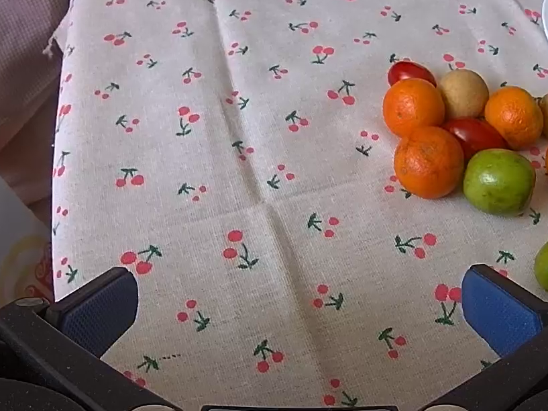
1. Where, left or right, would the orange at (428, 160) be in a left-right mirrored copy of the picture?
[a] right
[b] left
b
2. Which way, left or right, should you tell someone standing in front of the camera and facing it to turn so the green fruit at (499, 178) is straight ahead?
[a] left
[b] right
a
